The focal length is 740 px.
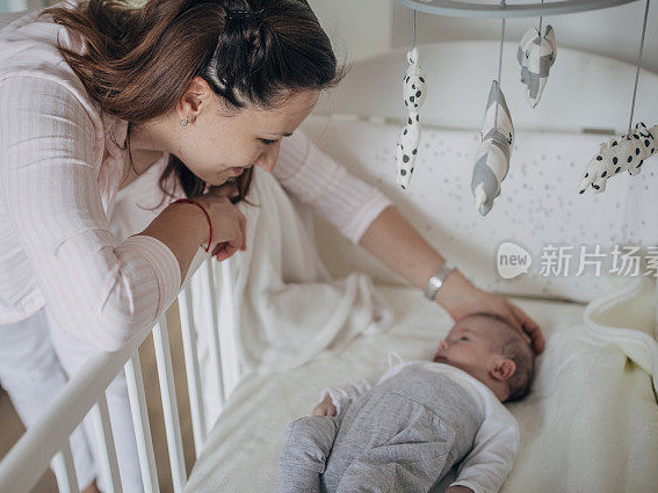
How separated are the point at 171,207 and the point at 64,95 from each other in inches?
8.3

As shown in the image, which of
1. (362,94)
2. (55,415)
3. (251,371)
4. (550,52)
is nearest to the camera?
(55,415)

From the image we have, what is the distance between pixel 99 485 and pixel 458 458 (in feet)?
2.26

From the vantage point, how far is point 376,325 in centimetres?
139

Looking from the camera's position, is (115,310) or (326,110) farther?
(326,110)

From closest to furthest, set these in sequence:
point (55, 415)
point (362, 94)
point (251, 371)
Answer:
1. point (55, 415)
2. point (251, 371)
3. point (362, 94)

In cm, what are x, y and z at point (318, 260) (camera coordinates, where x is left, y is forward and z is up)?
(2, 147, -3)

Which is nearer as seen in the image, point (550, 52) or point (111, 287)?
point (111, 287)

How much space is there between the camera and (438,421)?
106cm

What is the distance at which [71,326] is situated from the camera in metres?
0.77

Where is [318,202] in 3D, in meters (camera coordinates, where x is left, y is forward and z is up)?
(0.02, 1.37, 0.08)

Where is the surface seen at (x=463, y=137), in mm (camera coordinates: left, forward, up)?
(-256, 1426, 208)

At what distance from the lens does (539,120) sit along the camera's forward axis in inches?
57.2

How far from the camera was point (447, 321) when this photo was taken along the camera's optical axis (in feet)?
4.68

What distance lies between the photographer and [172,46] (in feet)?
2.65

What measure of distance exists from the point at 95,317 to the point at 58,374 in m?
0.56

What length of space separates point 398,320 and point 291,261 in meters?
0.24

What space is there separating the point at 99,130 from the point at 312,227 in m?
0.70

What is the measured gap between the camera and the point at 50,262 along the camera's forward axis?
73cm

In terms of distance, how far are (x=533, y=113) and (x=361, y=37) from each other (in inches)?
15.7

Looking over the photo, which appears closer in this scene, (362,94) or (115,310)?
(115,310)

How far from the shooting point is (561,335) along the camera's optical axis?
4.22 ft

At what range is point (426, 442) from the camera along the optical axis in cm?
102
